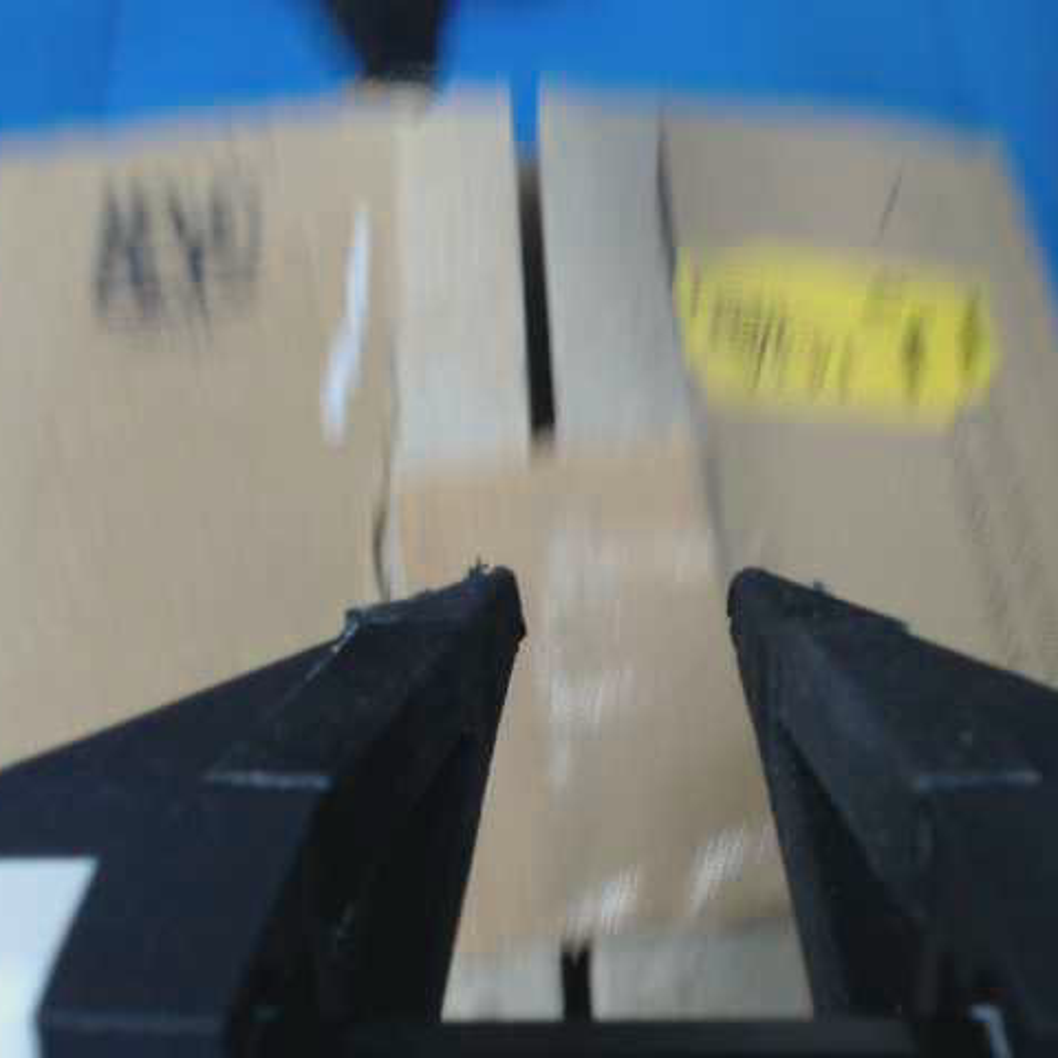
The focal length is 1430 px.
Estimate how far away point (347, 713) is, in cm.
10.1
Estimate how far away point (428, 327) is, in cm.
25.2
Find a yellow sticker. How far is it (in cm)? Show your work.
Location: (796, 331)
Edge pixels: (681, 320), (997, 349)
Span in pixels = sqrt((997 - 681)^2 + (349 - 320)^2) = 317 px
Physical span ≈ 6.0 cm
Distance = focal length * physical span / span in pixels = 1430 * 6.0 / 317 = 27.1 cm
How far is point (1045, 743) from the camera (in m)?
0.102
